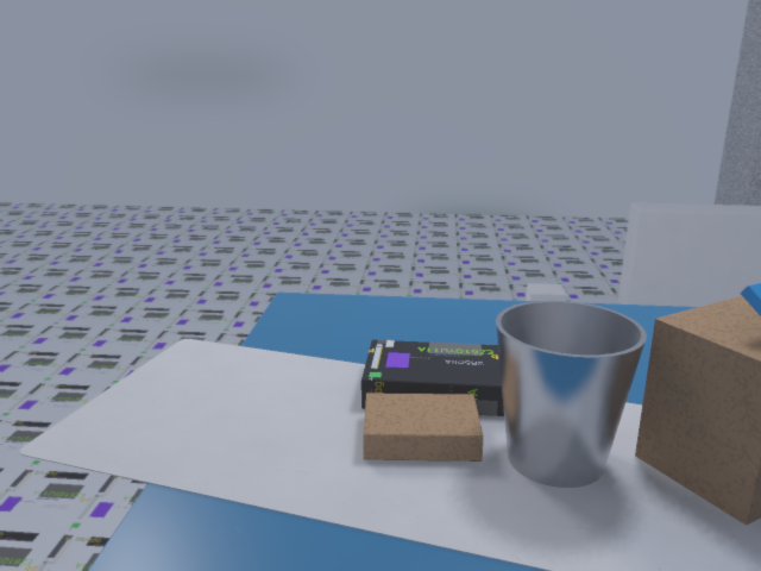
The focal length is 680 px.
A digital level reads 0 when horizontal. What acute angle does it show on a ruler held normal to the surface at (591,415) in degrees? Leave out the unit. 8
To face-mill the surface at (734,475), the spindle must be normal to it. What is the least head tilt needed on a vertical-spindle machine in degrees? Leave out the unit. 90
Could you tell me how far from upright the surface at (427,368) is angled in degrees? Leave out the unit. 90
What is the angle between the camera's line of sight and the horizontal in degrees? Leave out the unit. 19
